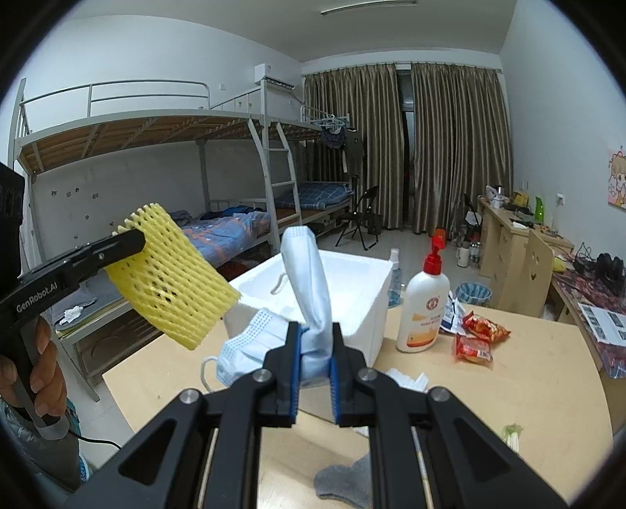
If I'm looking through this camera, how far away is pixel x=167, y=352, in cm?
That's 37.3 cm.

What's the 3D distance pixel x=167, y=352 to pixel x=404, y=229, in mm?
Somewhere around 3717 mm.

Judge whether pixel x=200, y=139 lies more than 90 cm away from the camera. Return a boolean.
true

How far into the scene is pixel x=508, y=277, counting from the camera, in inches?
Roughly 47.2 in.

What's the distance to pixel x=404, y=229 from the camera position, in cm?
Pixel x=404, y=229 sits about 358.4 cm away.

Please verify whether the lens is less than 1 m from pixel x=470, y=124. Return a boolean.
false

